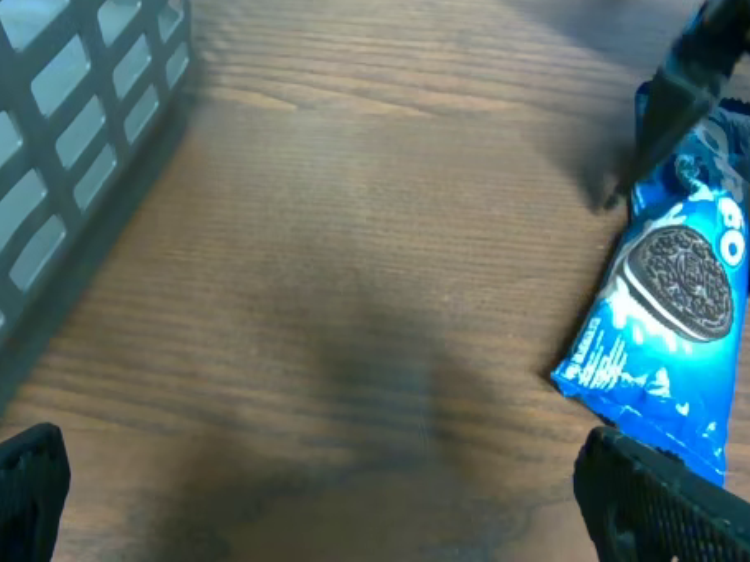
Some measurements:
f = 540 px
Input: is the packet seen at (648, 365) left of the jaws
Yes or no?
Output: No.
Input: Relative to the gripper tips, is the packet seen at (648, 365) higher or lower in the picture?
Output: Higher.
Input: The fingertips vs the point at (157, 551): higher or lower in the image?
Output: Higher.
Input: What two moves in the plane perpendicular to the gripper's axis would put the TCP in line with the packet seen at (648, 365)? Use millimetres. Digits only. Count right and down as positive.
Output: 118, 42
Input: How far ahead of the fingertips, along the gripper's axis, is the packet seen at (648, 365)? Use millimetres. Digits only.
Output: 82
